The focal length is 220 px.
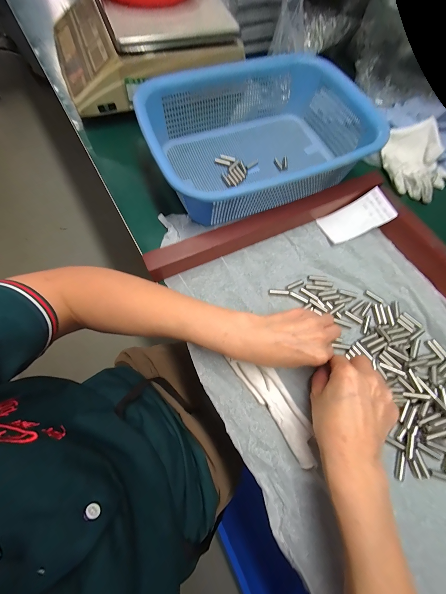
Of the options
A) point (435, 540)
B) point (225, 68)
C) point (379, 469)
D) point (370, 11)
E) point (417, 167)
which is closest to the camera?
point (379, 469)

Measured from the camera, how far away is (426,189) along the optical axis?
1.302ft

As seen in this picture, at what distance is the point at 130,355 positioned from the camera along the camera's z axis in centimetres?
44.9

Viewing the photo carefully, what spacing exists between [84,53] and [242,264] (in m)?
0.463

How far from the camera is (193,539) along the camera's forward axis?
0.315m

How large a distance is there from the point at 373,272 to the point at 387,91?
0.447 metres

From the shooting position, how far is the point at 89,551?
0.144 m

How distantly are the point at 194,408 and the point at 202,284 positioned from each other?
278mm

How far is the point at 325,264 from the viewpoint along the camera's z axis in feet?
1.116

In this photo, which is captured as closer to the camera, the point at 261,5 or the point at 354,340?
the point at 354,340

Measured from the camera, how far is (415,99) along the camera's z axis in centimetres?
45.1

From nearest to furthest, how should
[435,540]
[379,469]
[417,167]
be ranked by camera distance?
1. [379,469]
2. [435,540]
3. [417,167]

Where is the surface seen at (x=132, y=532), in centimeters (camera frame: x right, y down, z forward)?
(-8.0, 21.0, 19.9)

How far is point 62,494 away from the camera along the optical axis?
16.0cm

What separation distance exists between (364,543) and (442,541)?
15.0 cm

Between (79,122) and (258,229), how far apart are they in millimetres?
399

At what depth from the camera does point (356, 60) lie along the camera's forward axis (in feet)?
1.698

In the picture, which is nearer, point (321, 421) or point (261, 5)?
point (321, 421)

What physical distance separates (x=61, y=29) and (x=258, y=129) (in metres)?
0.424

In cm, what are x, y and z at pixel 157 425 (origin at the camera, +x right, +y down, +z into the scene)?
(-9.9, 19.5, 34.0)

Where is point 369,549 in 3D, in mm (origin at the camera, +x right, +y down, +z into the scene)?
(107, 185, 164)

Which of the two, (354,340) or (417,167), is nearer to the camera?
(354,340)

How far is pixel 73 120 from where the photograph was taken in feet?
1.356
